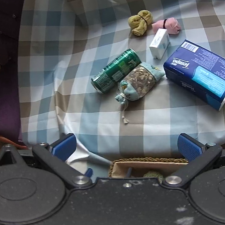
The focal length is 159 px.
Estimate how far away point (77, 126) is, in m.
0.447
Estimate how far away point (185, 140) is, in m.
0.113
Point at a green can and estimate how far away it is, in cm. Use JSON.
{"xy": [116, 71], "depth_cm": 41.8}
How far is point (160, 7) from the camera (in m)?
0.520
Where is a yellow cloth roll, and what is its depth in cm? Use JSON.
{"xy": [140, 22], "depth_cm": 48.3}
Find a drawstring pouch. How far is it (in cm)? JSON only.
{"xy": [139, 83], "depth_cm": 39.3}
